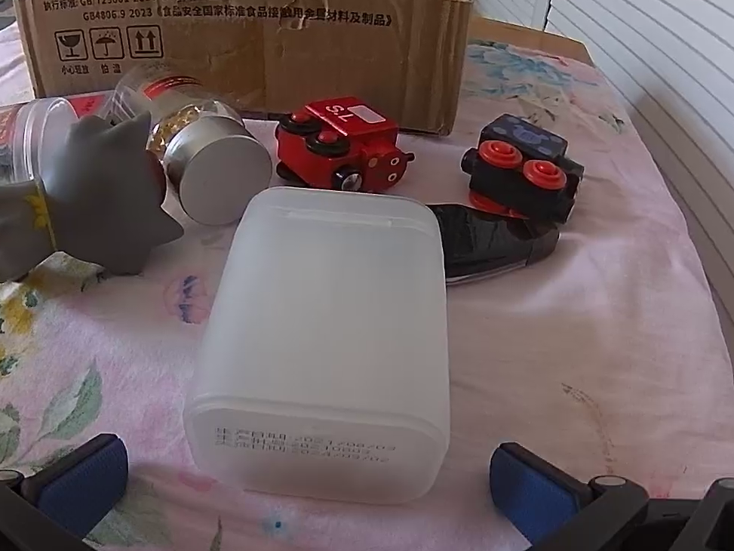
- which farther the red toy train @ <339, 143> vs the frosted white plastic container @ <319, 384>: the red toy train
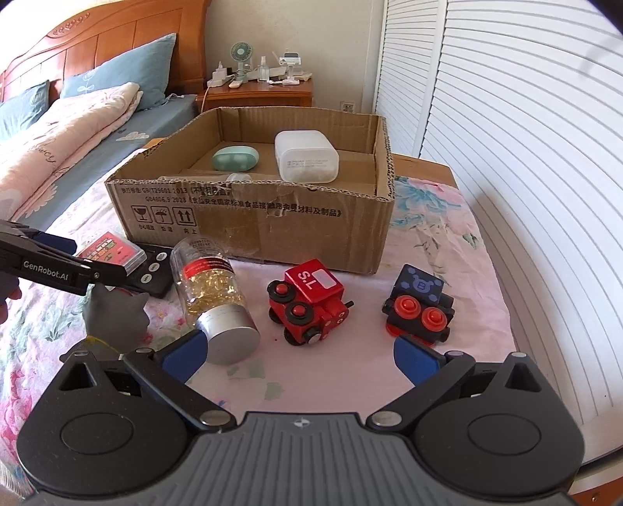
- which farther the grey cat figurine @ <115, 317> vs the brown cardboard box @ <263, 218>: the brown cardboard box
